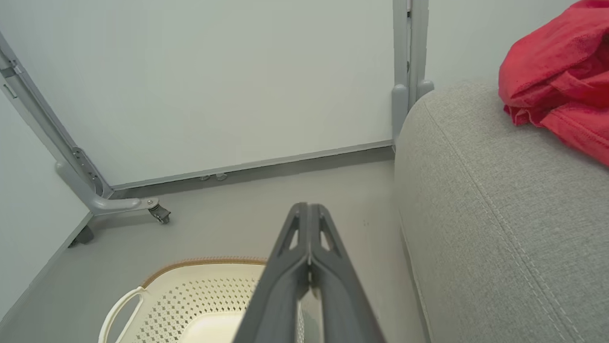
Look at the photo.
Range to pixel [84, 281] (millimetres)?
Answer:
Around 754 millimetres.
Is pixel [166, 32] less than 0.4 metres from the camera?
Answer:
No.
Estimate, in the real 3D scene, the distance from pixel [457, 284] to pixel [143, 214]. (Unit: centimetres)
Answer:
That's roughly 94.8 centimetres.
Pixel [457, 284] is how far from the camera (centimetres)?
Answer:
About 27.8 centimetres.
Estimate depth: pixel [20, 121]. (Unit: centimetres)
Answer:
The camera is 69.4 centimetres from pixel [20, 121].
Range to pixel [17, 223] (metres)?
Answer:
Around 0.648 metres.
